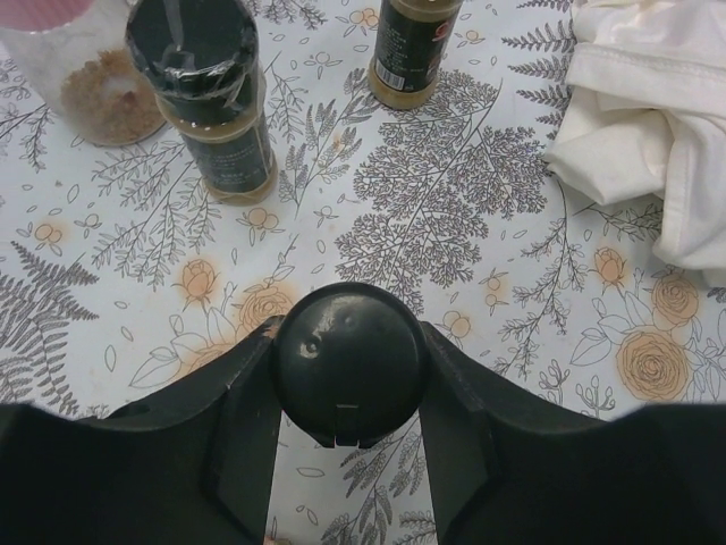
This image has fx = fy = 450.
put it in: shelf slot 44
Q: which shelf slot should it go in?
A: slot 44
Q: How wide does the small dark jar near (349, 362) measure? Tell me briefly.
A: 4.2 centimeters, roughly.
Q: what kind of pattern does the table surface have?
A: it has line-drawn leaves and ferns with some orange flowers.
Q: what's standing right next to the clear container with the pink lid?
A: a jar with a black cap and a dark label is right next to it.
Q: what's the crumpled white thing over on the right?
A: a folded piece of cloth
